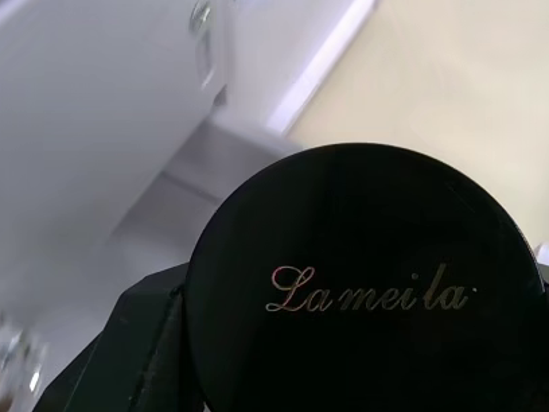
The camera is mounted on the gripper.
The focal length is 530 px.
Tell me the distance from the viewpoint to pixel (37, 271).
9.3 centimetres

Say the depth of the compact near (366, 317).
7.3 centimetres

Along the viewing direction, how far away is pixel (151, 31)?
9.2 centimetres

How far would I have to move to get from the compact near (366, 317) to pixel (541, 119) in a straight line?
19.4 centimetres

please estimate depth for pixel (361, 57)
24.4 centimetres

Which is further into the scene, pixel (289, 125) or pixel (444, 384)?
Pixel (289, 125)

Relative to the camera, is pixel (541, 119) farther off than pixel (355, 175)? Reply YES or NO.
YES

